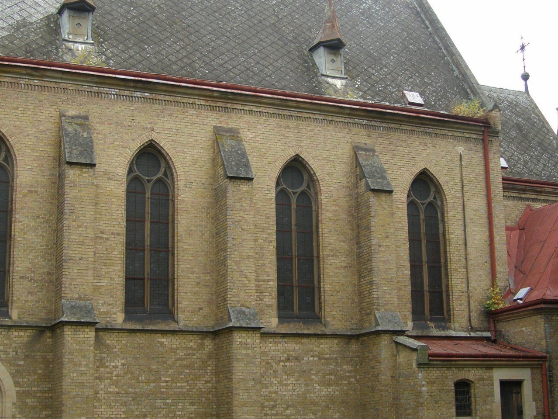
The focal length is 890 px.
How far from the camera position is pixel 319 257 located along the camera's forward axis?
73.9ft

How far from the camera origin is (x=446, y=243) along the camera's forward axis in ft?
79.8

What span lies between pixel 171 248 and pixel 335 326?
4.54 metres

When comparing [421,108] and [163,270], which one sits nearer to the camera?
[163,270]

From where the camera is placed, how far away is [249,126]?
22475mm

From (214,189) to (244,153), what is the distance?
1152mm

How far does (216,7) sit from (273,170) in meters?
6.03

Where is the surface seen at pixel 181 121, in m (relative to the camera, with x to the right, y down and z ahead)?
(-2.39, -2.17, 21.73)

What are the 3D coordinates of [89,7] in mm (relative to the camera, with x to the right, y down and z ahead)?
(-4808, -5124, 22345)

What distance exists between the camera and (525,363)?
72.1 ft

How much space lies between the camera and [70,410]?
1830 cm

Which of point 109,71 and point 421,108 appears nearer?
point 109,71

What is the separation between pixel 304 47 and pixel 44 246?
396 inches

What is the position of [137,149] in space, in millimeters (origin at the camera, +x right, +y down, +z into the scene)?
(-3384, -1439, 21079)

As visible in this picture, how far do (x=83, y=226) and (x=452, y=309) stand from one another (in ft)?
33.7

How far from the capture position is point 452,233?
24.4 metres

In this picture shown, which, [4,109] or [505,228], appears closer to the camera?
[4,109]

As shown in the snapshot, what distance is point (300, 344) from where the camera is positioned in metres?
21.5

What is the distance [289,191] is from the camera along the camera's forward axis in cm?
2275

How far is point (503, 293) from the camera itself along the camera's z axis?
2436cm

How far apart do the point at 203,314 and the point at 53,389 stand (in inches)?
152
